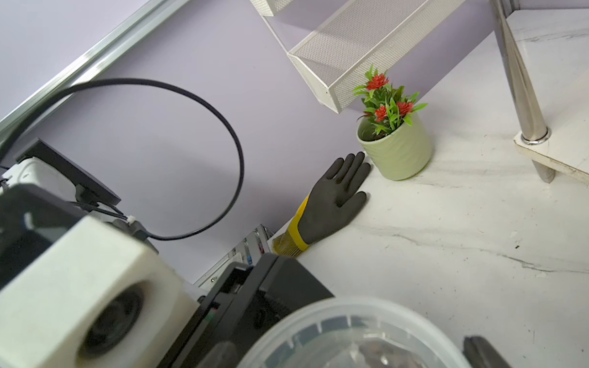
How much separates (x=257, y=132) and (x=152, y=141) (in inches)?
7.00

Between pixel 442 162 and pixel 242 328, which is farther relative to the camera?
pixel 442 162

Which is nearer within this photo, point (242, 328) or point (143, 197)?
point (242, 328)

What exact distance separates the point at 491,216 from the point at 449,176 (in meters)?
0.099

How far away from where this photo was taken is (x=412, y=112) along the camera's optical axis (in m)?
0.452

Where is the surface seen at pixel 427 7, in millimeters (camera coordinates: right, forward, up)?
(203, 462, 251)

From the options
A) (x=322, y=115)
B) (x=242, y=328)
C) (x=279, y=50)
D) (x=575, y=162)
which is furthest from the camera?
(x=322, y=115)

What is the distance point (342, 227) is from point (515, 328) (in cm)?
29.4

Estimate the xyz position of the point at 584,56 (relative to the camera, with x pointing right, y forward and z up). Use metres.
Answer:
(0.453, 0.436, 0.186)

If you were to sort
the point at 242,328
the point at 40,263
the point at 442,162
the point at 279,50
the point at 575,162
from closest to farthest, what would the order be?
the point at 40,263 → the point at 242,328 → the point at 575,162 → the point at 442,162 → the point at 279,50

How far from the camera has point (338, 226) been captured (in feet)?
1.801

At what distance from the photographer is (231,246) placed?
738mm

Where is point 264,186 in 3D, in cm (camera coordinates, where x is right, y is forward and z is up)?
(-5.6, 69.3, -0.3)

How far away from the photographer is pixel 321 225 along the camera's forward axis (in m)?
0.566

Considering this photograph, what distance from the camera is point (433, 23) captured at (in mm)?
497

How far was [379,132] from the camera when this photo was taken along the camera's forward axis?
47.6cm

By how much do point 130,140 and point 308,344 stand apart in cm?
60.1

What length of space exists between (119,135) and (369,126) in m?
0.421

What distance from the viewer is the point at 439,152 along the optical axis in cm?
51.2

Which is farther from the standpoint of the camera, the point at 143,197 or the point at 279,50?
the point at 143,197

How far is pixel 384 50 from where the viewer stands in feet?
1.564

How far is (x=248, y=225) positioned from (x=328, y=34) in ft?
1.297

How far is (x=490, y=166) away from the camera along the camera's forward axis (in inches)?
16.88
